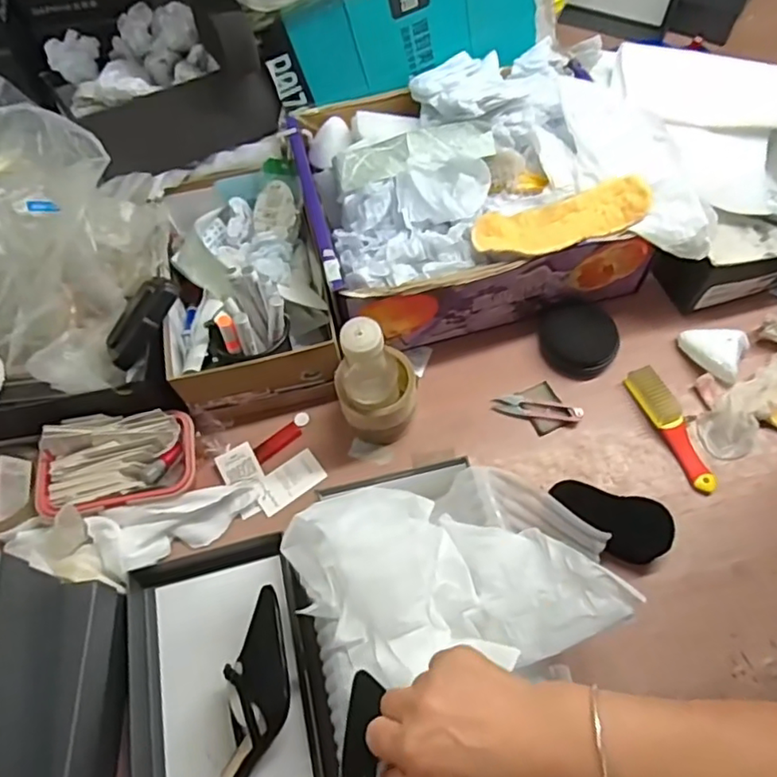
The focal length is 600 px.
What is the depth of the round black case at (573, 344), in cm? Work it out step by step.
Edge pixels: (538, 339), (620, 339)
Physical size parallel to the image plane ~ 10.3 cm
Size in the image = 620 - 538 = 82 px
Distance from the camera = focal length * physical size / size in the image = 600 * 10.3 / 82 = 75.4 cm
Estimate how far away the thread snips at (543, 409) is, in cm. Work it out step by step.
Edge pixels: (491, 401), (583, 416)
Physical size parallel to the image plane ~ 11.1 cm
Size in the image = sqrt((583 - 491)**2 + (416 - 401)**2) = 93 px
Distance from the camera = focal length * physical size / size in the image = 600 * 11.1 / 93 = 71.6 cm
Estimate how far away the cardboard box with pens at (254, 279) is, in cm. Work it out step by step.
Edge pixels: (254, 173), (254, 420)
Physical size parallel to the image plane ~ 30.3 cm
Size in the image = 420 - 173 = 247 px
Distance from the camera = focal length * physical size / size in the image = 600 * 30.3 / 247 = 73.6 cm
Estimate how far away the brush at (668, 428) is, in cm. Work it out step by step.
Edge pixels: (634, 369), (715, 489)
Physical size parallel to the image plane ~ 16.6 cm
Size in the image = sqrt((715 - 634)**2 + (489 - 369)**2) = 145 px
Distance from the camera = focal length * physical size / size in the image = 600 * 16.6 / 145 = 68.7 cm
